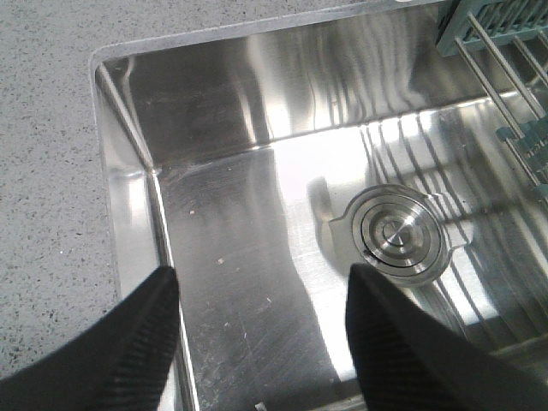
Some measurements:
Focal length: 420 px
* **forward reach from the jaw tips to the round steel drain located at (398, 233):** 36.5 centimeters
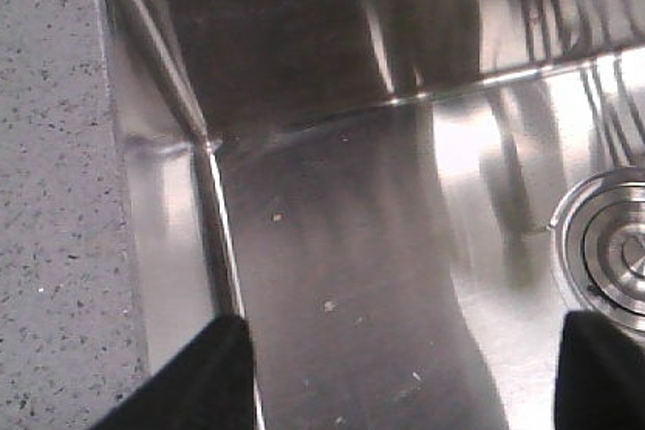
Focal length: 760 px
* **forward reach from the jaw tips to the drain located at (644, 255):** 36.3 centimeters
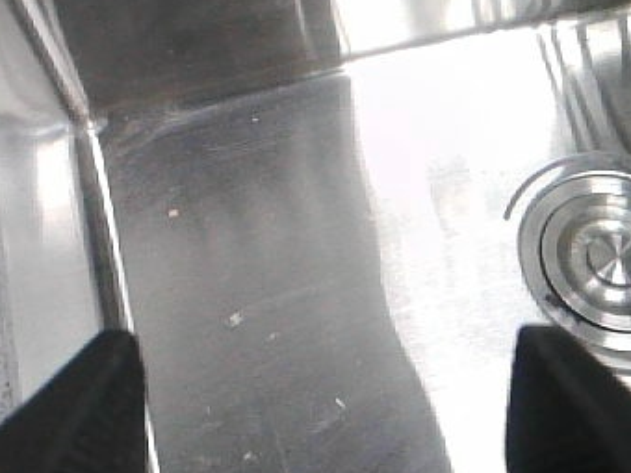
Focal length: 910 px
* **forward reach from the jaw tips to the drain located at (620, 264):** 36.2 centimeters
